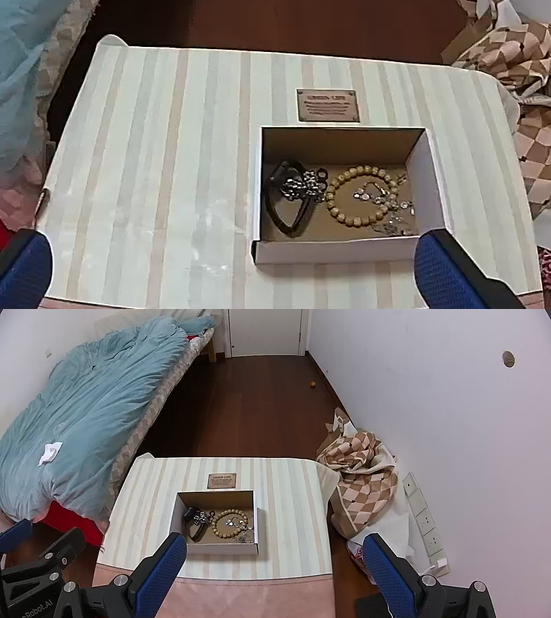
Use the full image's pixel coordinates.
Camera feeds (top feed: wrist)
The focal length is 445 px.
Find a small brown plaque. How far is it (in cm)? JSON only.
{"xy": [328, 106], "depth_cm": 53.6}
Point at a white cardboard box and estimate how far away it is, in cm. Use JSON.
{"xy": [431, 185], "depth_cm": 40.4}
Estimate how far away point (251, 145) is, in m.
0.51
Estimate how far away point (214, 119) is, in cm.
52.9
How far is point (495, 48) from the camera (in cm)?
81.8
